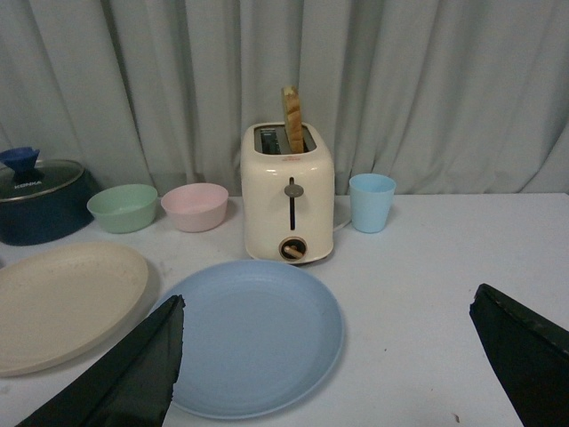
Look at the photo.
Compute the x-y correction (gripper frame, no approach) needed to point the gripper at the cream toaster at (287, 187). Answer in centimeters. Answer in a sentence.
Aligning the claw with the cream toaster at (287, 187) in the gripper's frame takes 0.6 cm to the left and 12.4 cm down.
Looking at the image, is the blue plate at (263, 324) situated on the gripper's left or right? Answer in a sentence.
The side of the gripper that the blue plate at (263, 324) is on is the left.
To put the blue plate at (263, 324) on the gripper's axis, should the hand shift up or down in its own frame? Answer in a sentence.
To aim directly at the blue plate at (263, 324), the end effector must shift, in its own frame, down.
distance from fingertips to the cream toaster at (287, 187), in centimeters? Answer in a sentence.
Right now, the cream toaster at (287, 187) is 35.9 cm from the gripper tips.
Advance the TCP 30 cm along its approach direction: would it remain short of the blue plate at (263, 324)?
no
